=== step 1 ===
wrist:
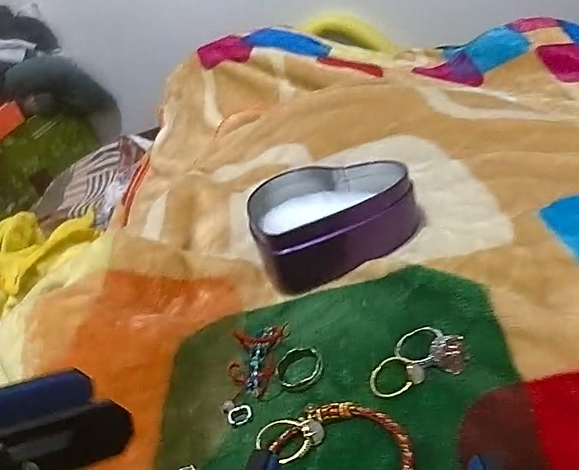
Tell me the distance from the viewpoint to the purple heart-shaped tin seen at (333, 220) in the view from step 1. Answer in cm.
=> 24.1 cm
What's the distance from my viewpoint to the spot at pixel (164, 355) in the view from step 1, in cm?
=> 21.8 cm
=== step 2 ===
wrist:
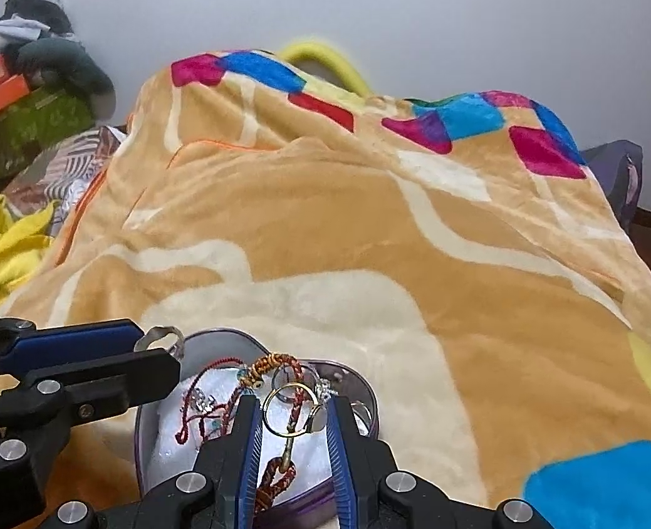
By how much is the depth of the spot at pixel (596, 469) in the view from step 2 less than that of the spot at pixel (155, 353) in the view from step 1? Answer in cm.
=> 8.9 cm
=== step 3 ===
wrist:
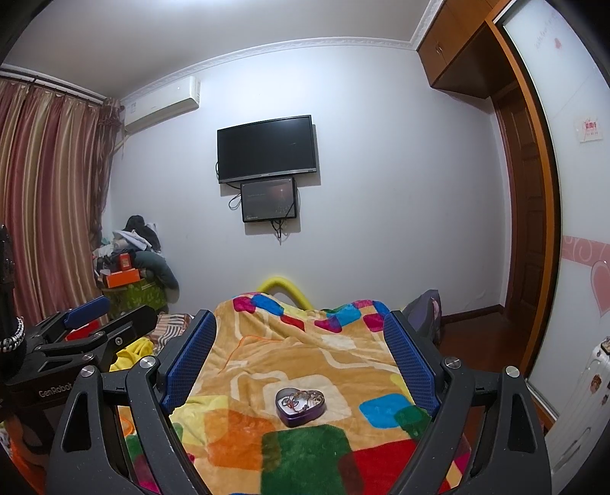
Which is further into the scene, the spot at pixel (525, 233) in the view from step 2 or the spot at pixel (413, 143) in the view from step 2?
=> The spot at pixel (413, 143) in the view from step 2
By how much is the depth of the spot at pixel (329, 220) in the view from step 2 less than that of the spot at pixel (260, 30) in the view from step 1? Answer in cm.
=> 58.2 cm
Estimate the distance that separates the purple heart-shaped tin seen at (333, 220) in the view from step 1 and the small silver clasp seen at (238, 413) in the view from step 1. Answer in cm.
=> 10.5 cm
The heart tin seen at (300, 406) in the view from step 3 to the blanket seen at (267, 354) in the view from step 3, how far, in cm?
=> 23.5 cm
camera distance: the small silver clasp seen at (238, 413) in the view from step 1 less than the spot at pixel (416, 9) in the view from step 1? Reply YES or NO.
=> YES
